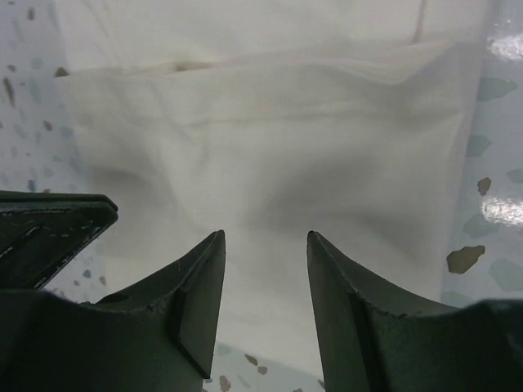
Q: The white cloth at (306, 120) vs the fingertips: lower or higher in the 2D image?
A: In the 2D image, the white cloth at (306, 120) appears higher than the fingertips.
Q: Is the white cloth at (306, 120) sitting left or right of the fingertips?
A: That's right.
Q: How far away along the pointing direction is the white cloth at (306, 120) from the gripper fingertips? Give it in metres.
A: The white cloth at (306, 120): 0.058 m.
